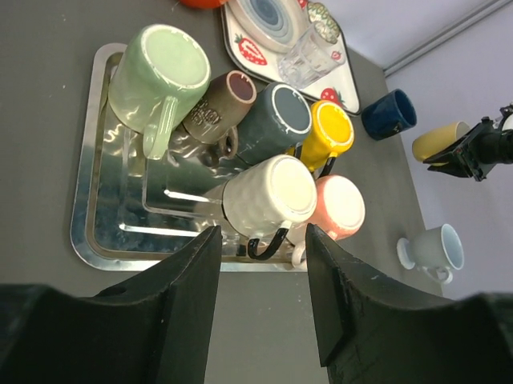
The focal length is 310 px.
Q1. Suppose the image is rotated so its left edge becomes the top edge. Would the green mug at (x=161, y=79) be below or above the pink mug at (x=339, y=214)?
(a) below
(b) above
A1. (b) above

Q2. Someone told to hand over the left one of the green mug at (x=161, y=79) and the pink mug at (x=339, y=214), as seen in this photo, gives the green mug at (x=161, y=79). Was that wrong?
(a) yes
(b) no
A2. (b) no

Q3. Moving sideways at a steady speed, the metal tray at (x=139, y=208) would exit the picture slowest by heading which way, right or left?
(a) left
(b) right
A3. (b) right

